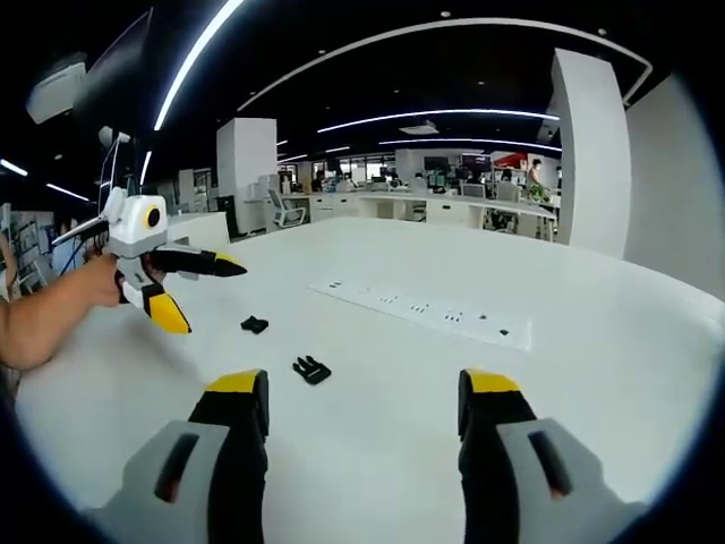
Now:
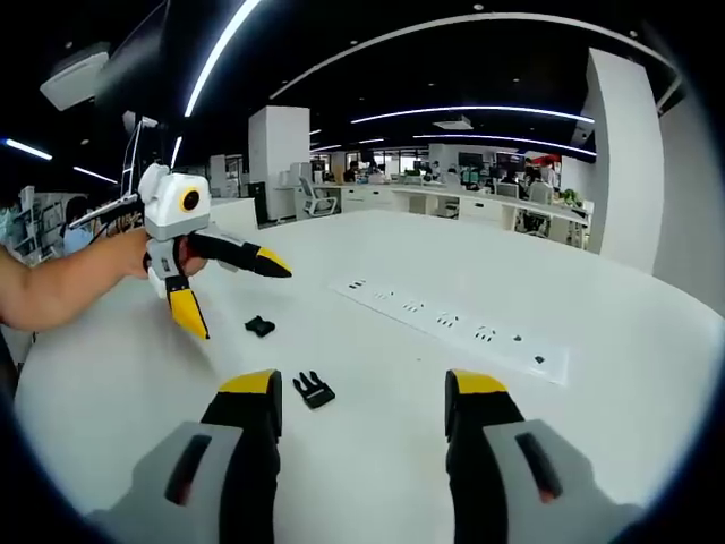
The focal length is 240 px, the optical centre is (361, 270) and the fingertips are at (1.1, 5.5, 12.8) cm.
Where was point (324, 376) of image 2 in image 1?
[319, 359]
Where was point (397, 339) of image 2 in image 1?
[377, 325]
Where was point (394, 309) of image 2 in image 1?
[372, 302]
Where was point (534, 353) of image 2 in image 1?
[499, 327]
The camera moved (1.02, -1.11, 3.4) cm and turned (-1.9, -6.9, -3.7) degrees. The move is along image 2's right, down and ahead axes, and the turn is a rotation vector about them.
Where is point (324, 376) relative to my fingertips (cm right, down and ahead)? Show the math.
In image 1: (319, 359)
Lens distortion: too large to triangulate
Depth ≈ 16.3 cm
Right of the camera ≈ -2.7 cm
Down from the camera ≈ 7.9 cm
From the fingertips = (right, down, depth) - fingertips = (-2.7, 7.9, 16.3) - (1.1, 5.5, 12.8) = (-3.8, 2.4, 3.5) cm
Would the fingertips close on that exact spot? no
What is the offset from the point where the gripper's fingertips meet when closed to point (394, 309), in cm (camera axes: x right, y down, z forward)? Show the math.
In image 1: (372, 302)
Lens distortion: too large to triangulate
Depth ≈ 24.9 cm
Right of the camera ≈ 3.6 cm
Down from the camera ≈ 4.2 cm
From the fingertips = (right, down, depth) - fingertips = (3.6, 4.2, 24.9) - (1.1, 5.5, 12.8) = (2.5, -1.3, 12.1) cm
Would the fingertips close on that exact spot? no
